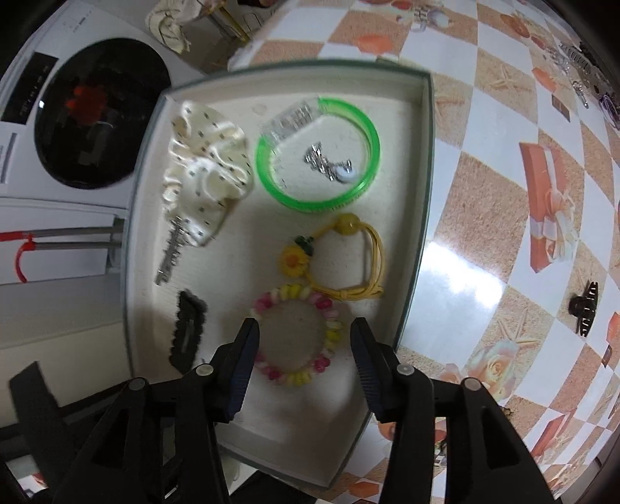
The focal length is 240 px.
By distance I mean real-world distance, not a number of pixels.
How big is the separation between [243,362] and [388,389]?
0.056m

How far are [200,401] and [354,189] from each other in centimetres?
12.1

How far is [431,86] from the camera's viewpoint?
88mm

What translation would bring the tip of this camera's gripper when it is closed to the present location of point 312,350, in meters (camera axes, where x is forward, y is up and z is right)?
(0.019, -0.019, 0.004)

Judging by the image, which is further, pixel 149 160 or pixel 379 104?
pixel 149 160

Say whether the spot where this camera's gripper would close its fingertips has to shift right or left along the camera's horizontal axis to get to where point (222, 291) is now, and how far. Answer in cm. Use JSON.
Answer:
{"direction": "left", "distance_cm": 6.0}

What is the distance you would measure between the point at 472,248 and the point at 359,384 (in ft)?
0.371

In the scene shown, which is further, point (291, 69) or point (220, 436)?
point (220, 436)

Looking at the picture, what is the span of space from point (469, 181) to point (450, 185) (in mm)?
15

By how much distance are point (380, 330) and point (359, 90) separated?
0.510ft

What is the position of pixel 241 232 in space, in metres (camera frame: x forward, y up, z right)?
(0.157, 0.022, -0.042)

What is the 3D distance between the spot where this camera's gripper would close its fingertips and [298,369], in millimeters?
41

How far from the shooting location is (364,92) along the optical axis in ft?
0.412

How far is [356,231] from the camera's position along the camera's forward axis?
0.438 feet

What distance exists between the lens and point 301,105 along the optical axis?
127mm

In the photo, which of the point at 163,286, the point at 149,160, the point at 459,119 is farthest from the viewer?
the point at 163,286

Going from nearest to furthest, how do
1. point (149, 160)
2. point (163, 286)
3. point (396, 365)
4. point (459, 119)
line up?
point (396, 365)
point (459, 119)
point (149, 160)
point (163, 286)

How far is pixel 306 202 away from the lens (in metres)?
0.131

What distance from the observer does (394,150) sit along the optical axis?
0.127 metres

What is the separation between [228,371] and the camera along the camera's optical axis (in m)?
0.077

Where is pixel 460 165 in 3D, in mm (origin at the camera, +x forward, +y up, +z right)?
(118, 63, 99)

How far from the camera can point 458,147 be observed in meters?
0.117

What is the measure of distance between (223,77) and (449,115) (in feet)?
0.532

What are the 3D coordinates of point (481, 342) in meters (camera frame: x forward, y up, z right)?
(0.118, -0.051, 0.116)

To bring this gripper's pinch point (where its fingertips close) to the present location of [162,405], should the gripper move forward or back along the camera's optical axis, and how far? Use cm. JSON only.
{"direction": "back", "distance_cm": 6.6}

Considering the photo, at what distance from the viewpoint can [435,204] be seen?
12.5cm

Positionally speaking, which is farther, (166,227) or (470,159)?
(166,227)
